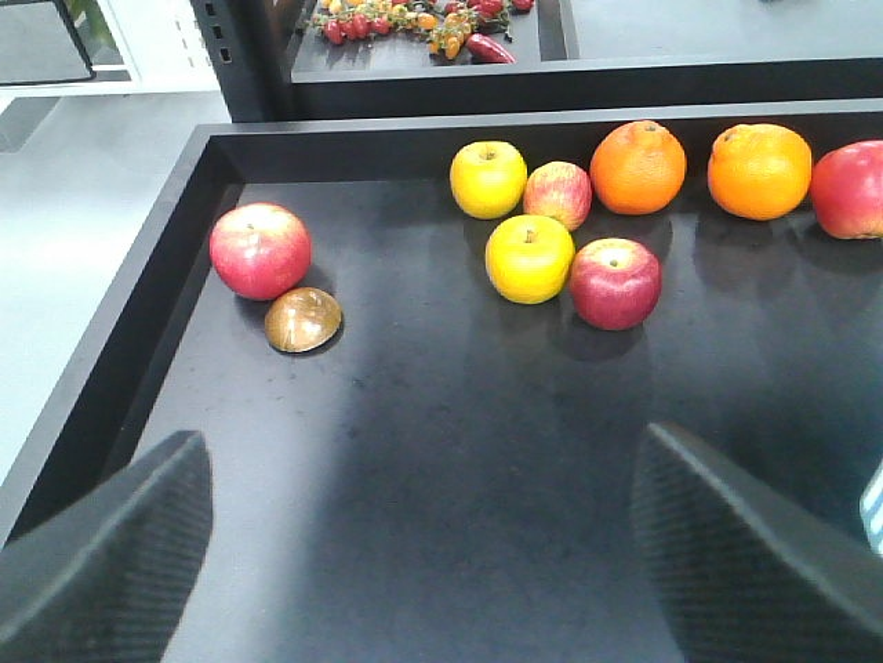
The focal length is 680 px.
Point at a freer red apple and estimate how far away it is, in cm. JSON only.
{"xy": [847, 176], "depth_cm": 62.1}
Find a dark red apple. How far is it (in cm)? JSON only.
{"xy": [258, 242], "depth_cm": 62.0}
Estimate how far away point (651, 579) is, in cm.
11.4
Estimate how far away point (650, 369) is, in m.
0.58
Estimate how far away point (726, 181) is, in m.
0.66
